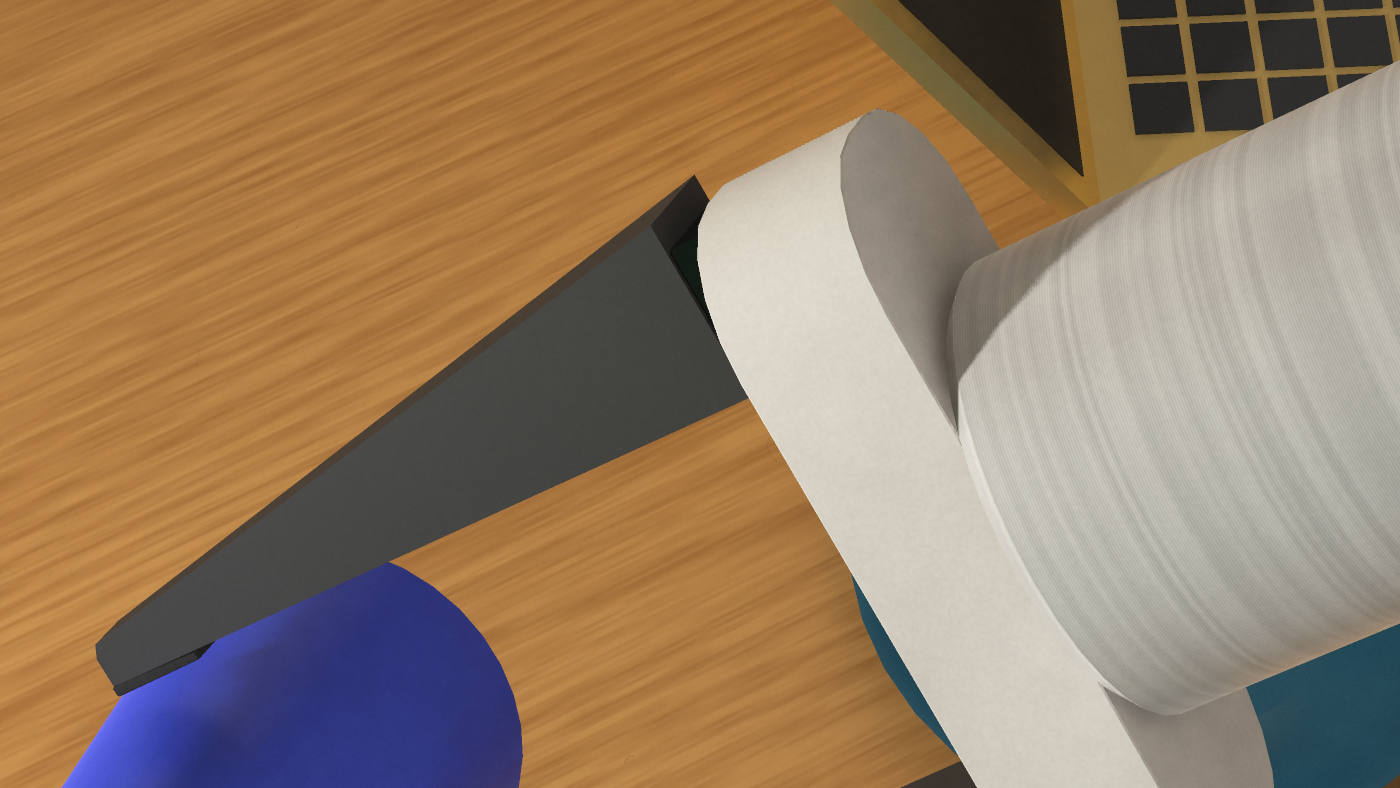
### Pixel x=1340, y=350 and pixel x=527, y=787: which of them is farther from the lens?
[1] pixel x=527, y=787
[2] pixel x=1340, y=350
[1]

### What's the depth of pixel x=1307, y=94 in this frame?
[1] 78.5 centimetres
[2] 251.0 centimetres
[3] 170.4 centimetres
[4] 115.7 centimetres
[4]

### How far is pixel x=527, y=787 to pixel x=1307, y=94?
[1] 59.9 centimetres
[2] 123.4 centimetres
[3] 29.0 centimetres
[3]

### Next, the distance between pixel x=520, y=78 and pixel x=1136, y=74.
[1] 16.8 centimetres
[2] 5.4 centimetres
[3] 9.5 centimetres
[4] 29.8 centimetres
[1]

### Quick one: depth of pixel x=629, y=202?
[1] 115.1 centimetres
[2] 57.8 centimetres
[1]

